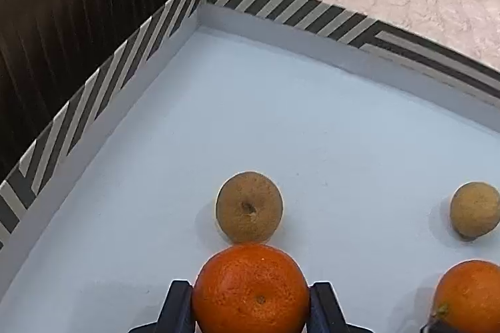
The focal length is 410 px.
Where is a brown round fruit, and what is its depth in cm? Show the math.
Location: (247, 199)
Edges: (215, 209), (282, 205)
Apparent size = √((282 - 215)² + (209 - 205)²) = 67 px
Physical size ≈ 2.3 cm
Distance from the camera = focal length · physical size / apparent size = 410 · 2.3 / 67 = 14.1 cm
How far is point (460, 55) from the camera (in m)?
0.179
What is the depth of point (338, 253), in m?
0.152
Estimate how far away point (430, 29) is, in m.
0.251
